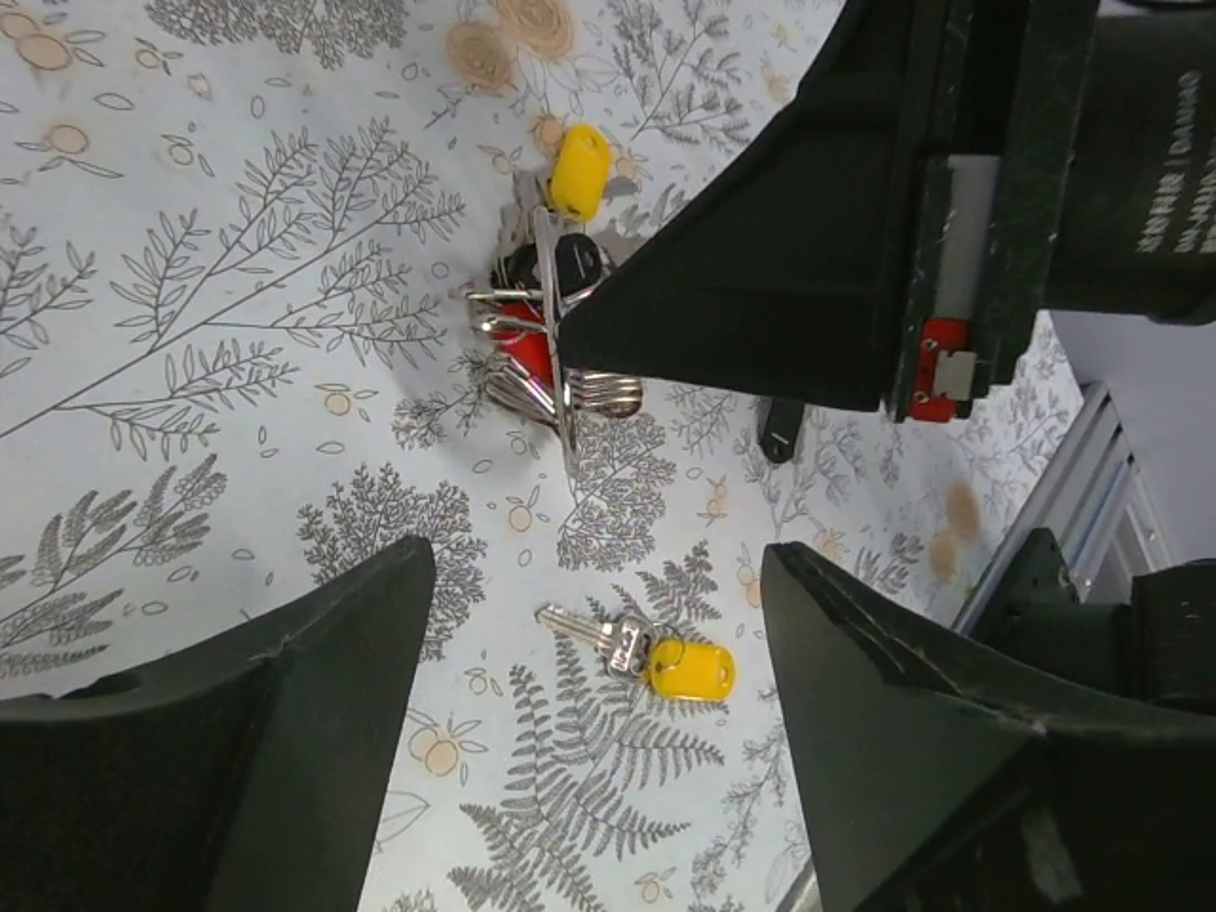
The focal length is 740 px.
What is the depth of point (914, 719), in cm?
7.9
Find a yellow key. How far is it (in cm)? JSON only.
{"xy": [686, 669], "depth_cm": 28.3}
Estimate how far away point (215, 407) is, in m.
0.206
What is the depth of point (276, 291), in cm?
22.1
